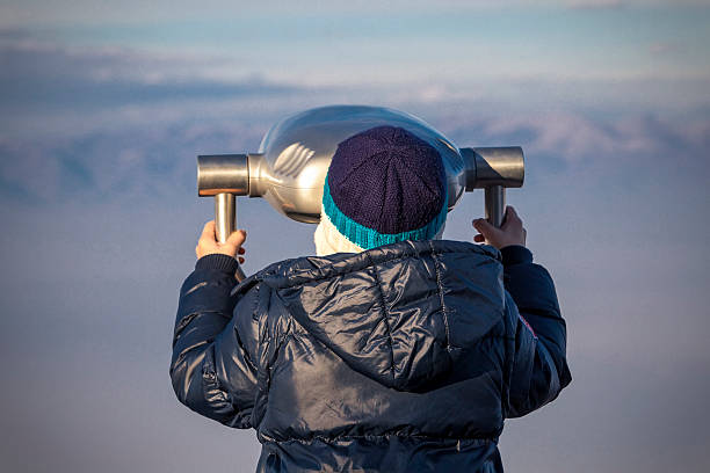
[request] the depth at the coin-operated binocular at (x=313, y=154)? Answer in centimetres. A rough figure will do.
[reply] 253
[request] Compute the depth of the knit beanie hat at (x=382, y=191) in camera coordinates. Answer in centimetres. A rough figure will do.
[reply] 213
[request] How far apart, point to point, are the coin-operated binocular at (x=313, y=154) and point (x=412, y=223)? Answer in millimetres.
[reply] 426
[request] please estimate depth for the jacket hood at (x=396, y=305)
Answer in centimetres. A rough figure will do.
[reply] 207
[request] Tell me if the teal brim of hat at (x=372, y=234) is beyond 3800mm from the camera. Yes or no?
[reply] No.
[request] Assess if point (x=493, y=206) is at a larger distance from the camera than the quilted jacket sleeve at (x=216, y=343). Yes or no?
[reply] Yes.
